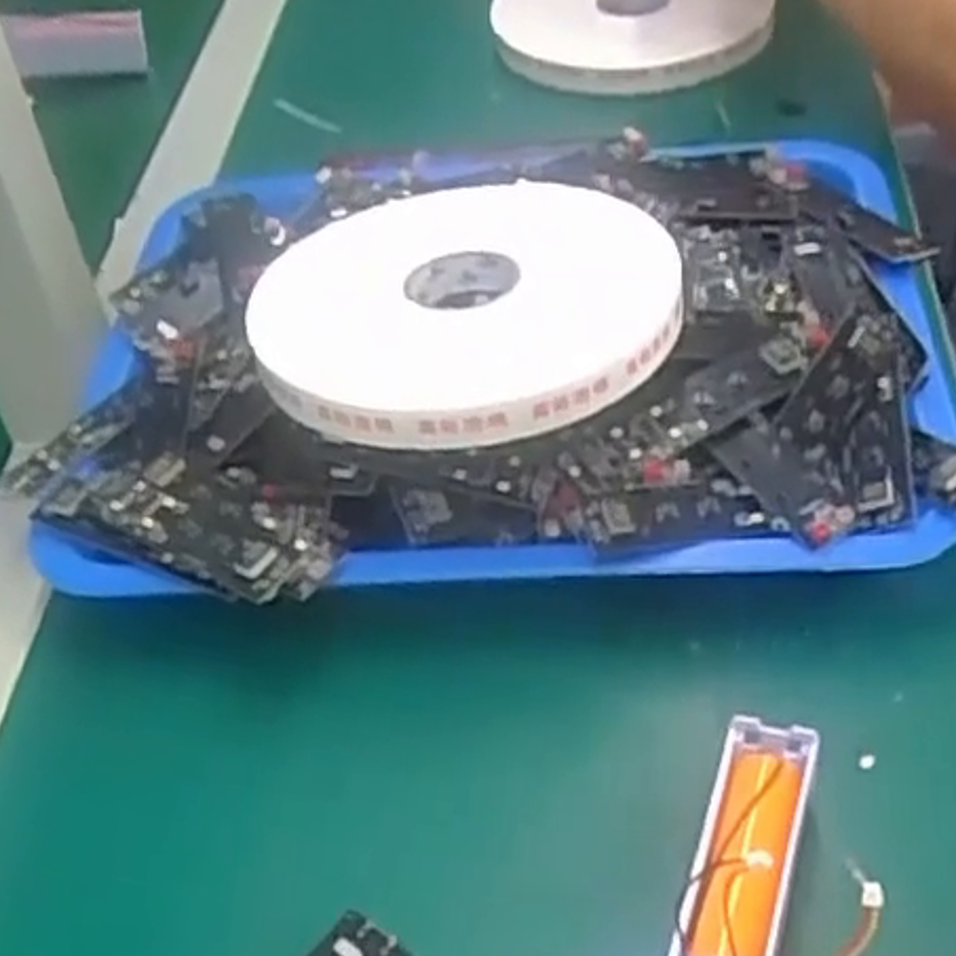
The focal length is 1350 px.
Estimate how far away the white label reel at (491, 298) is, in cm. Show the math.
Edges: (249, 349), (682, 272)
Actual size: about 15.3 cm
Size in pixels = sqrt((682 - 249)^2 + (349 - 272)^2) = 440 px
Distance from the camera = focal length * actual size / size in pixels = 1350 * 15.3 / 440 = 46.9 cm
